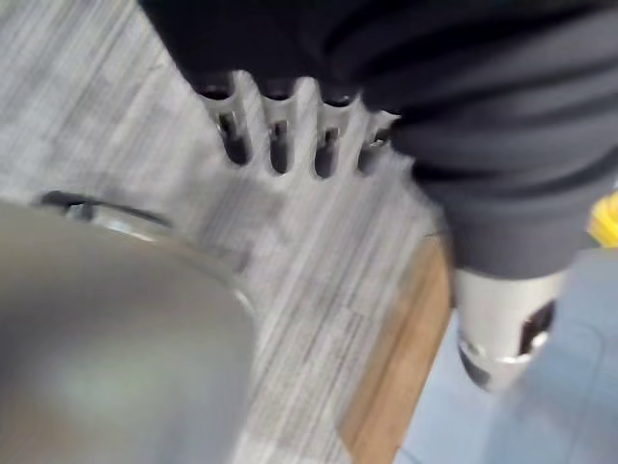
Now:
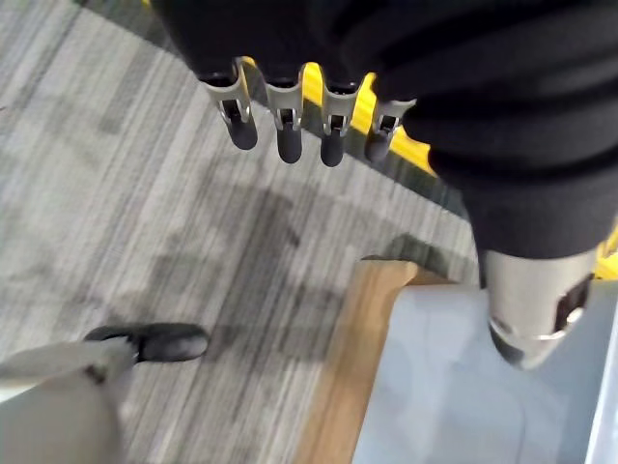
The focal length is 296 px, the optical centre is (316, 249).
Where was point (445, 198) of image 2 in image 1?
hidden
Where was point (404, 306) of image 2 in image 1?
hidden
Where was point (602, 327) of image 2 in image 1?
out of view
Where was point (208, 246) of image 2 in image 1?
[315, 193]
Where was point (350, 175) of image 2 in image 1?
hidden
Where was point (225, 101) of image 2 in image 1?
on the gripper
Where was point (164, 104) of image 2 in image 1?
hidden
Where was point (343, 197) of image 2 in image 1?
hidden
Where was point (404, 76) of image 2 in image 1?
on the gripper
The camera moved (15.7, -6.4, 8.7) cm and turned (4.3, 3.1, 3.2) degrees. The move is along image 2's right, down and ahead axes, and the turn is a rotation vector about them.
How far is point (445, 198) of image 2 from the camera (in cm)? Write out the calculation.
Match in image 1: hidden, so can't triangulate
Depth by eye ≈ 73.0 cm
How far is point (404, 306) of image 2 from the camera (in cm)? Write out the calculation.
Match in image 1: hidden, so can't triangulate
Depth by eye ≈ 48.4 cm
